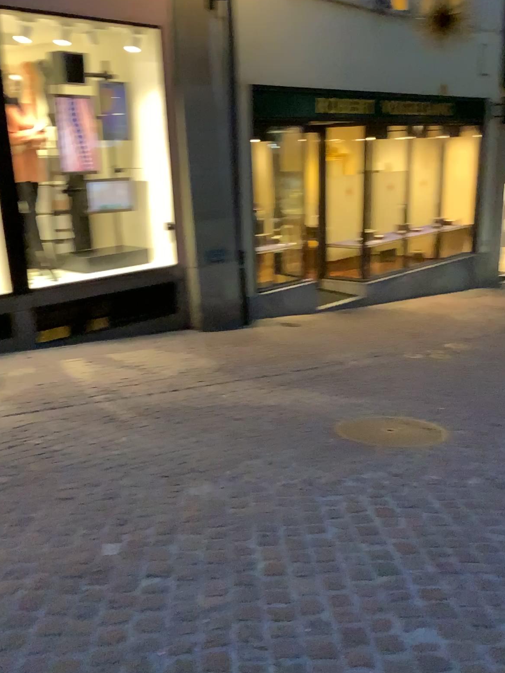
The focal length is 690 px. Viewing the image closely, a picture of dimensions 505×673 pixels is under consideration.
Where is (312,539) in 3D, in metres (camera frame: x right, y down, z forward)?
(0.24, 0.81, 2.74)

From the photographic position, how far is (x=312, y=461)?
364 cm

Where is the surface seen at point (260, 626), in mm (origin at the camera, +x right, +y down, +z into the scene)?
(26, 911, 2142)

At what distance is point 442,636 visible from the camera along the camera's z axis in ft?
6.89

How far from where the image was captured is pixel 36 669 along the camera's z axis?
76.5 inches

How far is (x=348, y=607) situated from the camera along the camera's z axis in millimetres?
2261

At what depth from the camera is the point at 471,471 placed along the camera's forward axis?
3.50m

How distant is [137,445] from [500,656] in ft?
7.86

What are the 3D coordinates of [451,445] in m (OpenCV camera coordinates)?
(1.16, 0.63, 3.94)

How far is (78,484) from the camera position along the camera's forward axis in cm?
332

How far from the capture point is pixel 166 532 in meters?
2.79

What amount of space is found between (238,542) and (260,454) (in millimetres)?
1057

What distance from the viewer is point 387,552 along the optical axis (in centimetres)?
263

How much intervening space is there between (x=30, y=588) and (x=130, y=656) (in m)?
0.55

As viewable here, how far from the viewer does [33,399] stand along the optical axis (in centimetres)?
497
